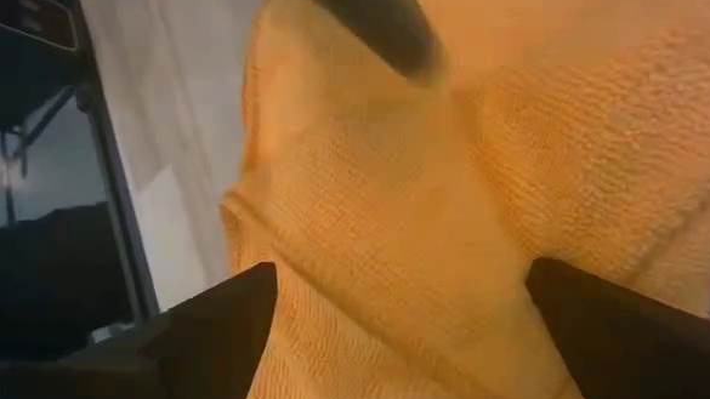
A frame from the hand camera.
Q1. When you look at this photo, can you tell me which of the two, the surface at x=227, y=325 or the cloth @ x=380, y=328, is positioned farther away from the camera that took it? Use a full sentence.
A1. Of the two, the surface at x=227, y=325 and the cloth @ x=380, y=328, the farther is the cloth @ x=380, y=328.

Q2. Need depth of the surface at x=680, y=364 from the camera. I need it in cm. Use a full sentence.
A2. From the lens, the surface at x=680, y=364 is about 6.1 centimeters away.

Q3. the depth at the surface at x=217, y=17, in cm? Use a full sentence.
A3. Along the camera's viewing axis, the surface at x=217, y=17 is 19.6 centimeters out.

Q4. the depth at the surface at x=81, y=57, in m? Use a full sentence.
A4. The distance from the camera to the surface at x=81, y=57 is 0.246 meters.

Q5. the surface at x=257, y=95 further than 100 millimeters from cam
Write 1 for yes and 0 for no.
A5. 1

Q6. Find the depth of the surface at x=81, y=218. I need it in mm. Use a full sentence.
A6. The z-distance from the camera to the surface at x=81, y=218 is 240 millimeters.

